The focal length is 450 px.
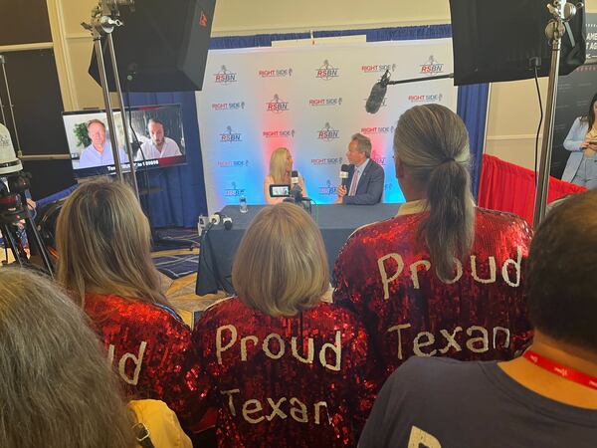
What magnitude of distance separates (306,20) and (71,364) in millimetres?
5161

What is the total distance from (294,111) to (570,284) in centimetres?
479

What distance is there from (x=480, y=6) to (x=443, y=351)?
117cm

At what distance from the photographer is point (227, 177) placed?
210 inches

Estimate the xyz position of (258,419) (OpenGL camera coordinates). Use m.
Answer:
(-0.11, -0.51, -1.18)

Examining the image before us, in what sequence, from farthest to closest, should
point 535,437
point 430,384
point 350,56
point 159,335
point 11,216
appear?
point 350,56 > point 11,216 > point 159,335 > point 430,384 > point 535,437

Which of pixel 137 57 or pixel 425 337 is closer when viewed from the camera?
pixel 425 337

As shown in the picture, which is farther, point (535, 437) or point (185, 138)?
point (185, 138)

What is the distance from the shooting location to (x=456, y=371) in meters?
0.61

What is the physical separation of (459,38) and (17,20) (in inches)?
211

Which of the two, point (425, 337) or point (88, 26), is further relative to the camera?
point (88, 26)

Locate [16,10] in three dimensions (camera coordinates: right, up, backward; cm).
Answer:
(-319, 242, -509)

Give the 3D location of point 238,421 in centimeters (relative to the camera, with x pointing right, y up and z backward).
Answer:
(-16, -52, -119)

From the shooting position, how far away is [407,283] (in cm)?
120

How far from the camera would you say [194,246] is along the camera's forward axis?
5.05 m

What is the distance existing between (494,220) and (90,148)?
434cm

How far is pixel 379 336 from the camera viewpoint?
1.28 metres

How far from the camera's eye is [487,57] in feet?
5.26

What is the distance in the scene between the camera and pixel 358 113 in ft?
16.6

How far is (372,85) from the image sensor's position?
494 cm

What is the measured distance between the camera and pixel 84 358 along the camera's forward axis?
0.62 metres

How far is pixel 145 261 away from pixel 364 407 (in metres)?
0.73

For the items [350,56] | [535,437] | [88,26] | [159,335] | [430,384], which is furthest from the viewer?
[350,56]
